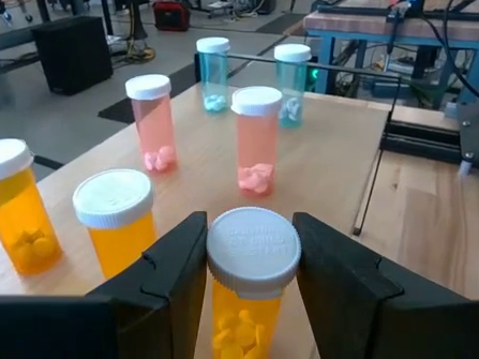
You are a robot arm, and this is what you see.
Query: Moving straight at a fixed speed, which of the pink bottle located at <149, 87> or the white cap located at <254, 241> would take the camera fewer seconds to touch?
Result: The white cap
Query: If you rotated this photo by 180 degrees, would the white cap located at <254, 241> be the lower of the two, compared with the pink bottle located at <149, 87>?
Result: No
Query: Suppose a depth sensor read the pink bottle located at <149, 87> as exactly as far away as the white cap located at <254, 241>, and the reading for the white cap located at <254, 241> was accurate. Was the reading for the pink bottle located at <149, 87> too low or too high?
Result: Too low
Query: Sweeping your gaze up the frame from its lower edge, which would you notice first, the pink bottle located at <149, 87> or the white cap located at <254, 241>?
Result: The white cap
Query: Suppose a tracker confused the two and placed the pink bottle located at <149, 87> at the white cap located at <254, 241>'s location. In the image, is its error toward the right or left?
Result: Right
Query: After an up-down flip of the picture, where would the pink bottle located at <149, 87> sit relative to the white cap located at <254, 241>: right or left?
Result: Left
